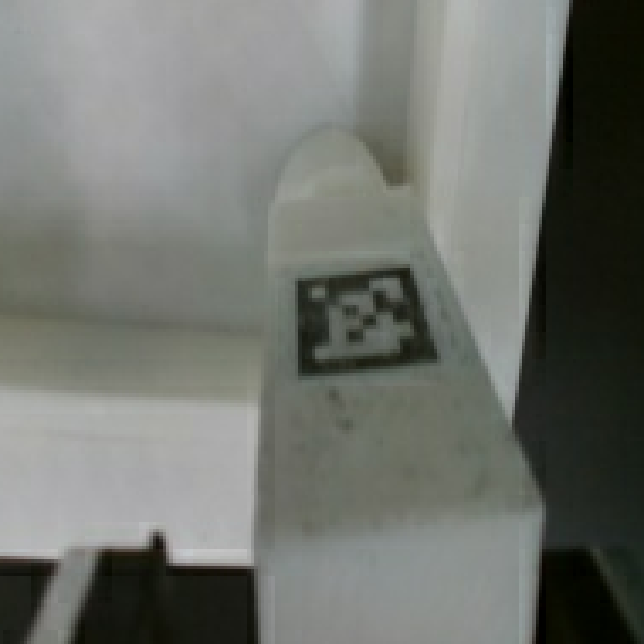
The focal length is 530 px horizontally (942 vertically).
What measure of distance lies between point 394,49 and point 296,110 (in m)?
0.03

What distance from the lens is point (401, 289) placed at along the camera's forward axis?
9.1cm

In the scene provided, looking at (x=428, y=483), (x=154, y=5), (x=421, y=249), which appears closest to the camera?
(x=428, y=483)

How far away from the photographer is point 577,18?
146mm

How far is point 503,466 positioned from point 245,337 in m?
0.10

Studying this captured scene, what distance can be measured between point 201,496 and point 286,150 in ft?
0.18

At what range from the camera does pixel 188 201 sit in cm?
14.6

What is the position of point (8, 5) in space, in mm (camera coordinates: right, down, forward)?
(-79, -45, 132)

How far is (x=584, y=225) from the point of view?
0.522 feet

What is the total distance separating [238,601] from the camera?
0.18 m

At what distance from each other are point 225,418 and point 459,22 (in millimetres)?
76

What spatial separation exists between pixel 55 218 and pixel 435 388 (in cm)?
11.5

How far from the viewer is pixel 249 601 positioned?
0.18 m

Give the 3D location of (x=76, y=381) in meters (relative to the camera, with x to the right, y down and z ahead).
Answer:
(-0.062, 0.008, 0.133)

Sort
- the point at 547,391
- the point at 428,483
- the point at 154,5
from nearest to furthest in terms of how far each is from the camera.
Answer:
1. the point at 428,483
2. the point at 154,5
3. the point at 547,391

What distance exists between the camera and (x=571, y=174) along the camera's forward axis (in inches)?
6.11

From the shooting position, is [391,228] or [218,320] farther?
[218,320]

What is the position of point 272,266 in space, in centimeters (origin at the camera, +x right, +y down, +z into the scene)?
(-0.9, -0.6, 9.9)

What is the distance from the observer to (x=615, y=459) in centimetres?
17.8

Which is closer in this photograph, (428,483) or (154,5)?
(428,483)

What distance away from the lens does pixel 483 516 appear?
0.06 meters

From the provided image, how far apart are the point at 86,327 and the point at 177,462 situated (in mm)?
38

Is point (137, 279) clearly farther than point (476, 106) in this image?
Yes
